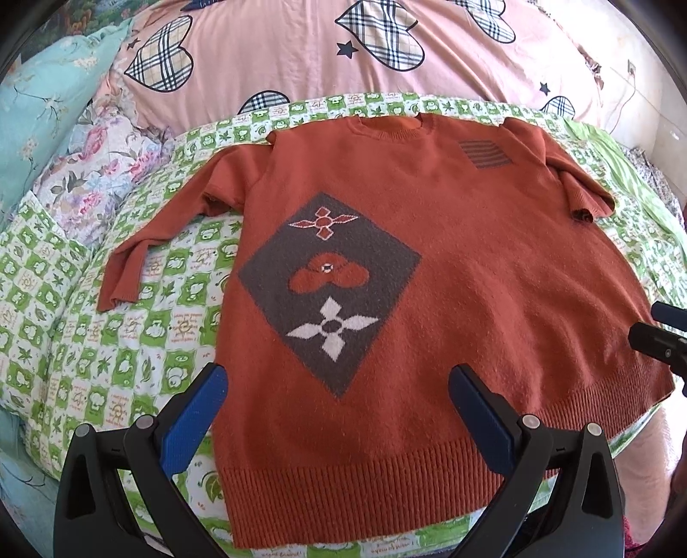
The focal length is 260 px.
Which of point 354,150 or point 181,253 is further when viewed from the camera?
point 354,150

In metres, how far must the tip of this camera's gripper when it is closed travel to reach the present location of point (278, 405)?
0.072

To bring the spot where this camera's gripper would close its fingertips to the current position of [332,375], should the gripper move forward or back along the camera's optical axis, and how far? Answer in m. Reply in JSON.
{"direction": "forward", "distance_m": 0.050}

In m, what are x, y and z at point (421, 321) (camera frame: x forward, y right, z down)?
(0.201, 0.065, 0.025)

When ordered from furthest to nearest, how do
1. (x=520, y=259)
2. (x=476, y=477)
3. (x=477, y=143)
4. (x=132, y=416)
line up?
(x=477, y=143) > (x=520, y=259) > (x=132, y=416) > (x=476, y=477)

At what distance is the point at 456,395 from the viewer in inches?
3.73

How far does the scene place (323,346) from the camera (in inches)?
7.69

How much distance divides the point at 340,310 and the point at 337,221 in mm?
114

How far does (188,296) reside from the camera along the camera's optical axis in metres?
0.251

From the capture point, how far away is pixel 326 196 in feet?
1.013

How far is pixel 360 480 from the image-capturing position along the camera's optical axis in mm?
133

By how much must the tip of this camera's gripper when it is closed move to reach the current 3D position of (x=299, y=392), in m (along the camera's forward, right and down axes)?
(0.042, -0.027, 0.037)

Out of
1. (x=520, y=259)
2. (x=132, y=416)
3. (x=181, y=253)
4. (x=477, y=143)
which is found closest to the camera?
(x=132, y=416)

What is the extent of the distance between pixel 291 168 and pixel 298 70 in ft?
0.992

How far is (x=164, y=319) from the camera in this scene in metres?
0.234

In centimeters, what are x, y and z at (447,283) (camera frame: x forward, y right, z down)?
(22.0, 9.7, -0.5)

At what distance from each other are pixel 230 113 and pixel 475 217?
55.5 centimetres

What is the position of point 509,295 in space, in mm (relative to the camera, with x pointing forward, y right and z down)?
(204, 155, 6)

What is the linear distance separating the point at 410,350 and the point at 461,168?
0.990 feet

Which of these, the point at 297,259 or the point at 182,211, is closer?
the point at 297,259

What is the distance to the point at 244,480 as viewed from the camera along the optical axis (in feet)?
0.441

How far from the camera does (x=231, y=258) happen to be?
0.922 feet

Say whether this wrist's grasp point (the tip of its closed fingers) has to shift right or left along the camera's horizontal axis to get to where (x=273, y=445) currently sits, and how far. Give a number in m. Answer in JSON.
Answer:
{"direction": "left", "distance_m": 0.042}

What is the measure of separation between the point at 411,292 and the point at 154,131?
26.74 inches

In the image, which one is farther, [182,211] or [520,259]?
[182,211]

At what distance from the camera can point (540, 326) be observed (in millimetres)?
182
